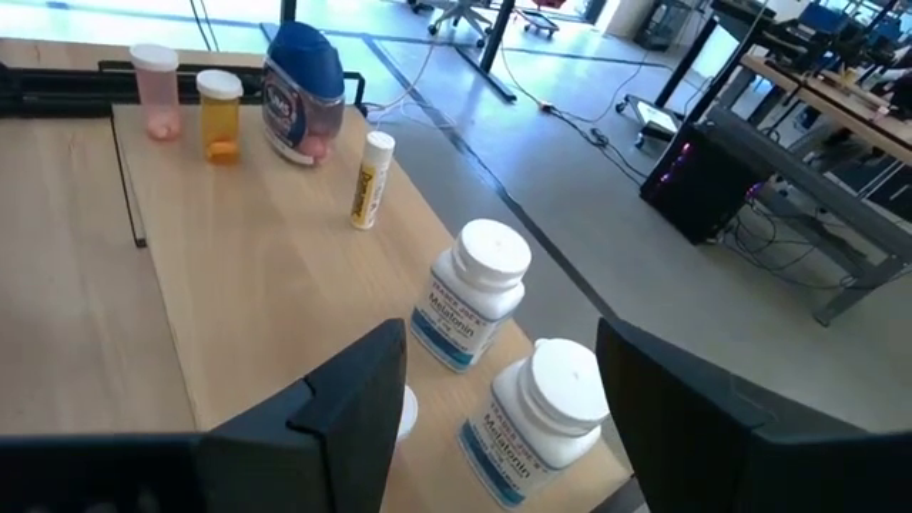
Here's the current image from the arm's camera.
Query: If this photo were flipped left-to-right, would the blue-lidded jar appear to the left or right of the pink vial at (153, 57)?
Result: Left
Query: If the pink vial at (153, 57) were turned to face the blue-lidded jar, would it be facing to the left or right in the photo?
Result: Right
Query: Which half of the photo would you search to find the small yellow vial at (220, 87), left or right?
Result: Left
